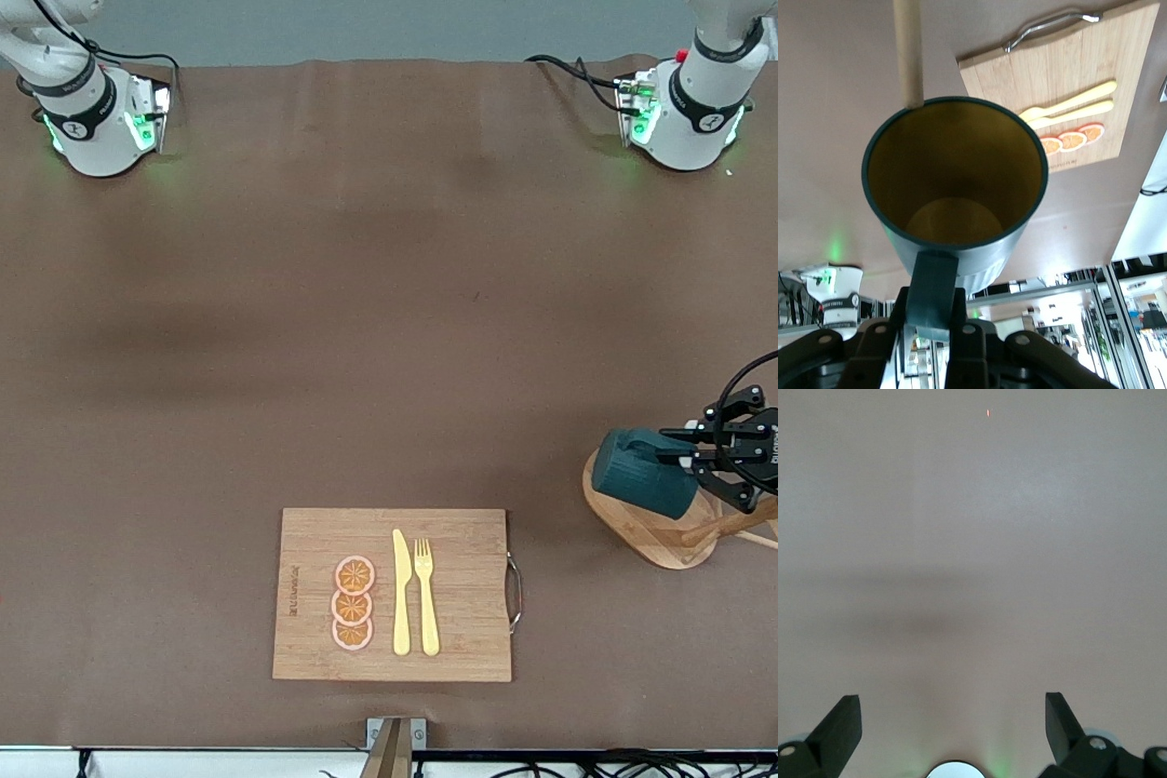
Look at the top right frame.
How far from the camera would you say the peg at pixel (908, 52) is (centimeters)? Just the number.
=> 12.1
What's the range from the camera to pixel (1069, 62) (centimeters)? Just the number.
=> 42.5
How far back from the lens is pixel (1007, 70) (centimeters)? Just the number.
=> 42.1
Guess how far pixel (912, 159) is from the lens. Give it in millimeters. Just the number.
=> 178
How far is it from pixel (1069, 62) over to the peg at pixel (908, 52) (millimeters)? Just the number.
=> 360
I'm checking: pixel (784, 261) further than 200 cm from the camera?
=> No.
